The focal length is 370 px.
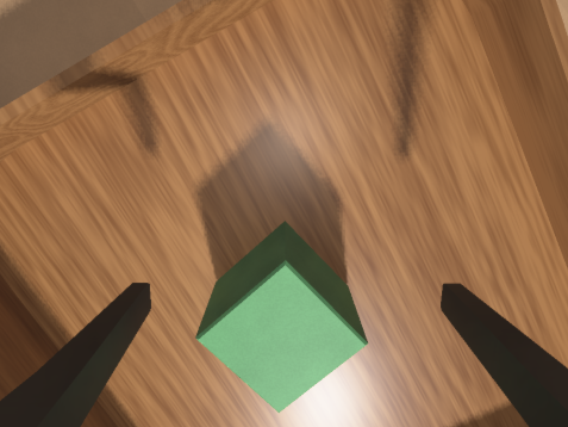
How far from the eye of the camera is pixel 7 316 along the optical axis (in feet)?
0.57

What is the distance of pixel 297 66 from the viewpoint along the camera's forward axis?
5.91 inches

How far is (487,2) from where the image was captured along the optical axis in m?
0.13

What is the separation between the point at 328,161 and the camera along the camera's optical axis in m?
0.16

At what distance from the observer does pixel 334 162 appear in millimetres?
163

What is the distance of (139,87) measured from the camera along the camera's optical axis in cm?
15.3

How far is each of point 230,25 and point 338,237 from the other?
0.10 m

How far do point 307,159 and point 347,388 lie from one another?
0.397 feet

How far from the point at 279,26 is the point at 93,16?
0.08 meters

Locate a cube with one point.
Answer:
(281,319)

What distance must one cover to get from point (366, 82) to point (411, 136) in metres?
0.03

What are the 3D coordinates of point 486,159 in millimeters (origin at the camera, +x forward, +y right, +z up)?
(162, 90, 24)

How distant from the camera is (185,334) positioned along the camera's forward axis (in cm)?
18.8

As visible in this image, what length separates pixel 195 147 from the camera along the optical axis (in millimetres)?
160

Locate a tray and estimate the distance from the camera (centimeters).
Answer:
[337,132], 15.9 centimeters

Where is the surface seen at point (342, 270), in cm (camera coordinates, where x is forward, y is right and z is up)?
(17.8, 2.8, -2.6)
